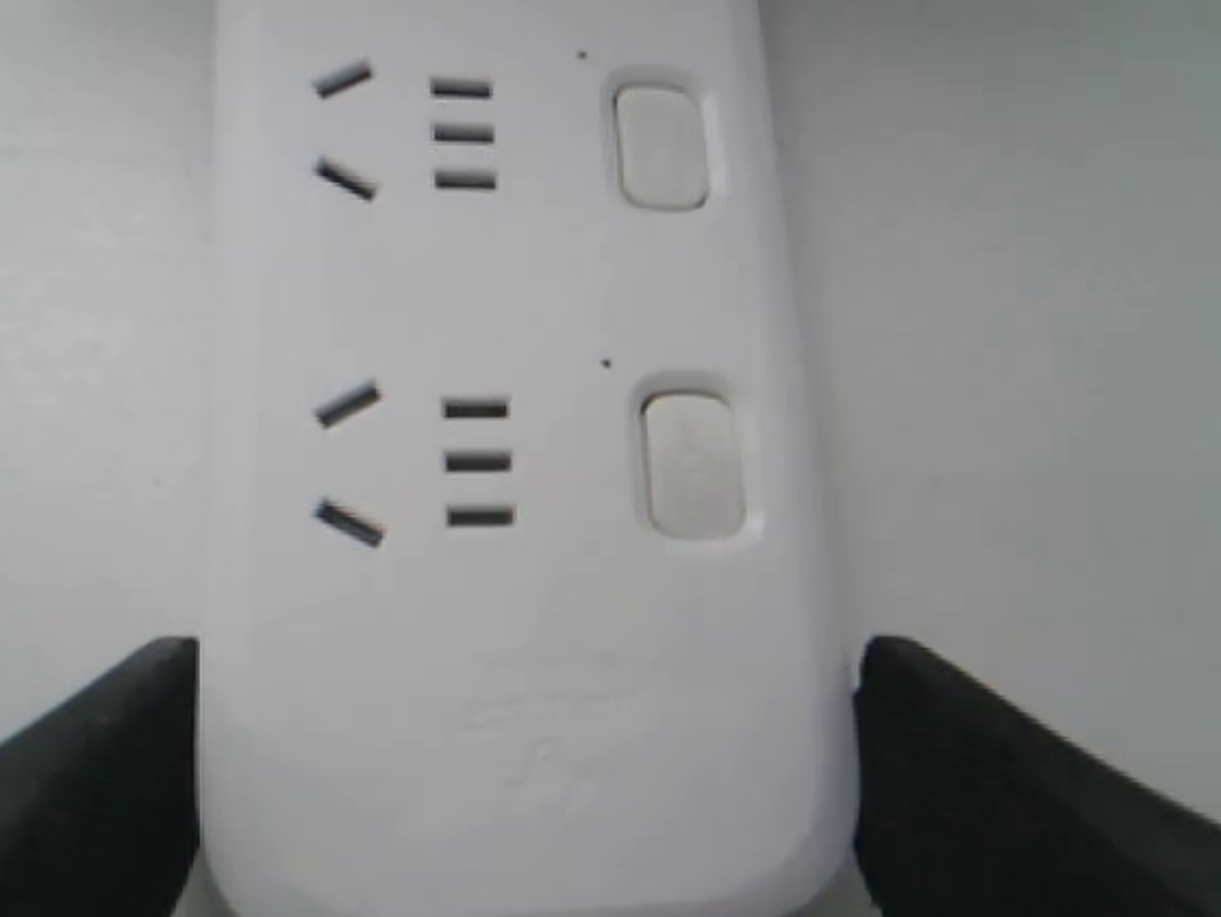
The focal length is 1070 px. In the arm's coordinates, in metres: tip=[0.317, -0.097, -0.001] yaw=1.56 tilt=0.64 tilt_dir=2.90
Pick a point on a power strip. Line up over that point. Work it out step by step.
Power strip: at (526, 685)
Spot straight below the gripper: (540, 758)
Gap right in the picture ≈ -0.003 m
Gap up in the picture ≈ 0.007 m
Picture right, in the arm's axes = (cos(yaw), sin(yaw)) = (cos(1.56), sin(1.56)) = (0.011, 1.000)
Picture up, in the arm's axes = (-sin(yaw), cos(yaw)) = (-1.000, 0.011)
Move = gap right * picture right + gap up * picture up = -0.003 * (0.011, 1.000) + 0.007 * (-1.000, 0.011) = (-0.007, -0.003) m
Goal = tip + move = (0.317, -0.097) + (-0.007, -0.003) = (0.310, -0.100) m
Distance to move = sqrt((-0.007)^2 + (-0.003)^2) = 0.008 m
Lined up to begin with (within 0.02 m)? 0.008 < 0.02, so yes
